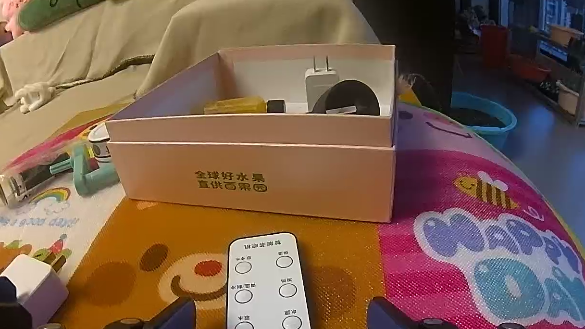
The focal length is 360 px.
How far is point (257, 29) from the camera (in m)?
0.445
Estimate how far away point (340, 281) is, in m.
0.184
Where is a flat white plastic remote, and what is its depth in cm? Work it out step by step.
Position in the image: (268, 303)
Edge pixels: (226, 307), (307, 297)
Span in pixels = √((307 − 226)² + (307 − 297)²) = 82 px
Real span ≈ 4.0 cm
Distance from the camera = focal length × real span / span in pixels = 360 × 4.0 / 82 = 17.6 cm
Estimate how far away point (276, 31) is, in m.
0.444
